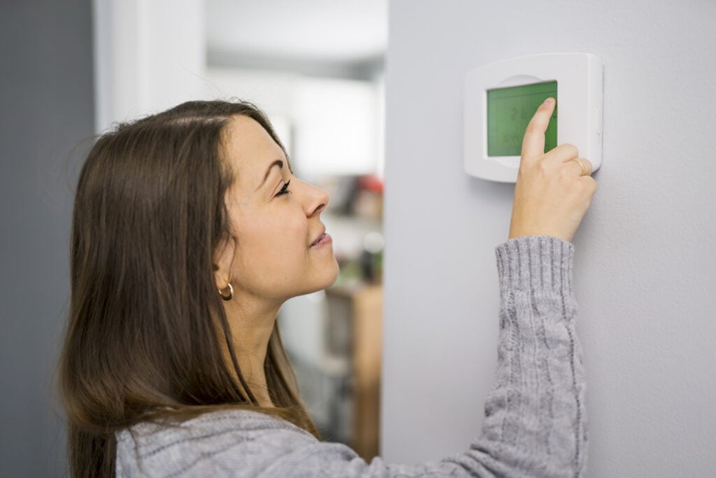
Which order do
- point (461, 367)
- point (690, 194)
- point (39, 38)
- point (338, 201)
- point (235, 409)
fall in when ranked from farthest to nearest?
point (338, 201) > point (39, 38) > point (461, 367) > point (235, 409) > point (690, 194)

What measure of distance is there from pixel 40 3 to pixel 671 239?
65.1 inches

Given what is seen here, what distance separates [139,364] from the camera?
28.0 inches

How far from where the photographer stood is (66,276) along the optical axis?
1.62 meters

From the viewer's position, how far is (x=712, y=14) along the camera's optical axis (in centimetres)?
52

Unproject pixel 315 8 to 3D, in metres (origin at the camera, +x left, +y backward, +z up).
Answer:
(0.26, -3.61, 1.42)

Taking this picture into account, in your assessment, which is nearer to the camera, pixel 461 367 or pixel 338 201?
pixel 461 367

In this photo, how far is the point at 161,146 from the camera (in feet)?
2.44

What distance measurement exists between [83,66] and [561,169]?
152 cm

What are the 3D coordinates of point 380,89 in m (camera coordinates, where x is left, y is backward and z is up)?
(-0.21, -5.38, 1.38)

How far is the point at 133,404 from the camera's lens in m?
0.70

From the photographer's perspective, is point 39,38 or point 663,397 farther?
point 39,38

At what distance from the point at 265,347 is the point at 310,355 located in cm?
245

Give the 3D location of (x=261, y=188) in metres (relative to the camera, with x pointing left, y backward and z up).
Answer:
(0.13, -0.76, 0.07)

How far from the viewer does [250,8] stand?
3639mm

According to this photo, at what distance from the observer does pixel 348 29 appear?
13.8ft

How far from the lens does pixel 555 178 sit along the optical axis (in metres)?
0.57

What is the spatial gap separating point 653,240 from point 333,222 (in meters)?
3.65

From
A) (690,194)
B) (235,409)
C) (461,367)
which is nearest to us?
(690,194)

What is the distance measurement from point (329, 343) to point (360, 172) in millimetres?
2246

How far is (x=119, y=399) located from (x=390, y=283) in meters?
0.41

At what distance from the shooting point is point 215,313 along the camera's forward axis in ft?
2.40

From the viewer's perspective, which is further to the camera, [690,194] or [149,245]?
[149,245]
